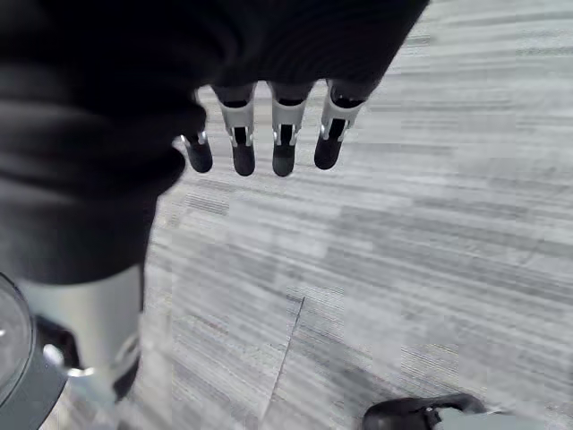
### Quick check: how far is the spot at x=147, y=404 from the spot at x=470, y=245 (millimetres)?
720 mm

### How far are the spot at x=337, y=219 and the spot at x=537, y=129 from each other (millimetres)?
337 mm

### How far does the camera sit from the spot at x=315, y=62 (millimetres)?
75 mm

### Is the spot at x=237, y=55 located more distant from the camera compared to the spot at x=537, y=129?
no

